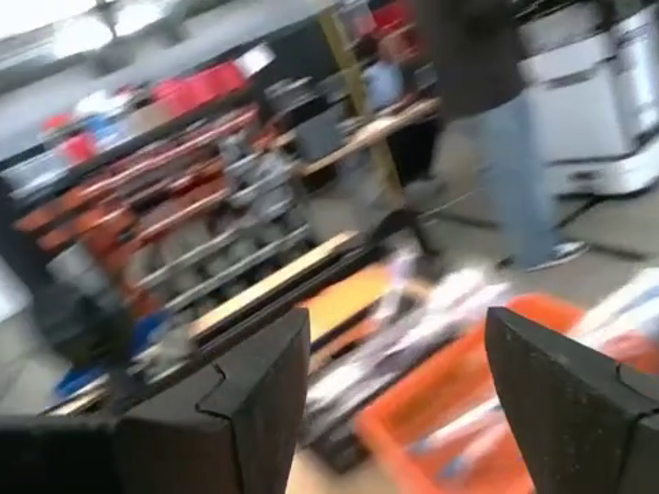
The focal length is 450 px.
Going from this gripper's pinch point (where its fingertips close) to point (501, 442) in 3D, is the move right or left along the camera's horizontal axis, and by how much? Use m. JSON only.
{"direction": "right", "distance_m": 0.084}

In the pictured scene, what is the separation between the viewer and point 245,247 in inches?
85.68

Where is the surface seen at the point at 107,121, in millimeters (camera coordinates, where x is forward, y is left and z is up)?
(1947, 947, 538)

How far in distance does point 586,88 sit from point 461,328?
208.7 centimetres

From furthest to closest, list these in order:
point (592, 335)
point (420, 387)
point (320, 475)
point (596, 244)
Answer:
point (596, 244) → point (320, 475) → point (420, 387) → point (592, 335)

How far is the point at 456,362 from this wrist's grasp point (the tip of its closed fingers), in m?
0.213

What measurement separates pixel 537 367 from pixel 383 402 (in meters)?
0.222

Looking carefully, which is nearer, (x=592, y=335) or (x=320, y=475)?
(x=592, y=335)

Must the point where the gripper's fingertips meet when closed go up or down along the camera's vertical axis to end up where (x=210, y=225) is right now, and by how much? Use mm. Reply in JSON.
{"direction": "up", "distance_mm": 119}

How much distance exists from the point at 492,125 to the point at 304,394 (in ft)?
5.489

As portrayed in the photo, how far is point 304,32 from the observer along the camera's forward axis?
424.3 centimetres

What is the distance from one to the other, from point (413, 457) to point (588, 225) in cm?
208.8

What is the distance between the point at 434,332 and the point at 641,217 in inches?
79.55

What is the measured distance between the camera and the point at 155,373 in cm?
56.9

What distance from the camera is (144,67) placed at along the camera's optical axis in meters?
4.157

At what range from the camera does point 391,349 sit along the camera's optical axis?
1.080 feet

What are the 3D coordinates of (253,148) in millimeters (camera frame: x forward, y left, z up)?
(2098, 352, 458)

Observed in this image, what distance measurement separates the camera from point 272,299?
63.2cm

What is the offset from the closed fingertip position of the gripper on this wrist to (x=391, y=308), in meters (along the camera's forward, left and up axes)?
(0.286, -0.040, -0.036)

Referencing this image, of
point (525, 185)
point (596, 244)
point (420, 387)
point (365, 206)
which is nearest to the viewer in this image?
point (420, 387)

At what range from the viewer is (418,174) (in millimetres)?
2888

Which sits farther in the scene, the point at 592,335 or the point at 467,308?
the point at 467,308

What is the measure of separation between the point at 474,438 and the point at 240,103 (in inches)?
79.92

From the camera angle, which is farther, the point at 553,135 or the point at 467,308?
the point at 553,135

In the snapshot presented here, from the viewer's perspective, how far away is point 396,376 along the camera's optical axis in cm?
31.4

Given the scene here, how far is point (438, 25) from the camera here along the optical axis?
4.681 ft

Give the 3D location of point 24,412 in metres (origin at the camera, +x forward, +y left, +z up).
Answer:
(2.992, 1.998, -1.086)
